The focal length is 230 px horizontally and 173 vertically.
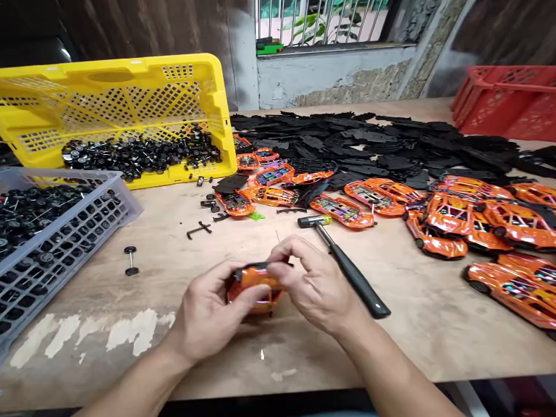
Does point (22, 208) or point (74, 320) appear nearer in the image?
point (74, 320)

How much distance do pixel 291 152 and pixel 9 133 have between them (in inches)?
26.30

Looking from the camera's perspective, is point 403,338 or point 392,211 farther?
point 392,211

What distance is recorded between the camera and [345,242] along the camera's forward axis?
442mm

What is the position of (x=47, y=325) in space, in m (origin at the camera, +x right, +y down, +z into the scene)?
(-0.319, 0.218, 0.289)

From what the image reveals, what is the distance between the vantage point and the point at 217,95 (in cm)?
43.8

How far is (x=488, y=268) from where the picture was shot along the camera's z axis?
40.8 cm

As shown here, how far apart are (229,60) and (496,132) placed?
5.603 feet

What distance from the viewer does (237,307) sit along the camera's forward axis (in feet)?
0.761

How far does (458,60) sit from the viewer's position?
1.886 meters

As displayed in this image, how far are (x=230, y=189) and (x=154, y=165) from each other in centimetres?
26.0

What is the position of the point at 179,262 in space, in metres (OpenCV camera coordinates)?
(-0.171, 0.124, 0.383)

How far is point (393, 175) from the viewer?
602mm

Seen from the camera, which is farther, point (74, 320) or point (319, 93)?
point (319, 93)

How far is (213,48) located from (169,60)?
5.268ft

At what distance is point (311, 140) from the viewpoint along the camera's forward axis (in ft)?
2.422

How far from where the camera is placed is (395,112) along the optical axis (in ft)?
3.337

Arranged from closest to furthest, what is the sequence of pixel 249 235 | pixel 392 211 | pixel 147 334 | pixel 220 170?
pixel 147 334 < pixel 249 235 < pixel 392 211 < pixel 220 170

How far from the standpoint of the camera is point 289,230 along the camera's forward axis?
0.461 metres

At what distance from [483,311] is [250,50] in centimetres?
210.4

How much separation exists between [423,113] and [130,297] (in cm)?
129.1

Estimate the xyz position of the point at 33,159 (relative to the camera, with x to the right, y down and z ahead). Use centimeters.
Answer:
(-55.7, -14.3, 41.1)

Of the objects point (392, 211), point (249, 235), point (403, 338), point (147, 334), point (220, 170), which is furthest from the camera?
point (220, 170)
